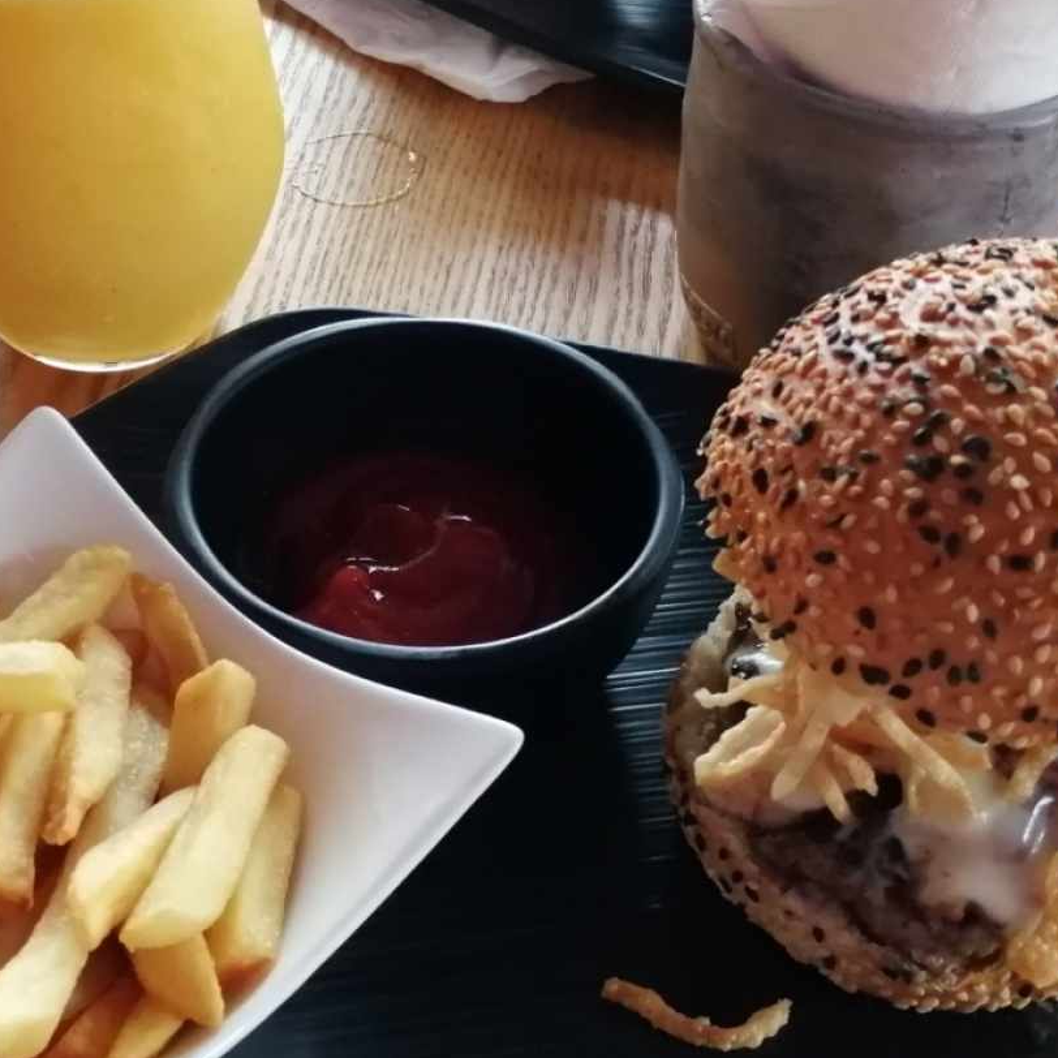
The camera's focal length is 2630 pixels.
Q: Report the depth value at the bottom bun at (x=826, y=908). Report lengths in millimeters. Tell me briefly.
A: The camera is separated from the bottom bun at (x=826, y=908) by 432 millimeters.
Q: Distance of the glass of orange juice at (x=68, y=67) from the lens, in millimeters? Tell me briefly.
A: In camera coordinates, the glass of orange juice at (x=68, y=67) has a depth of 487 millimeters.
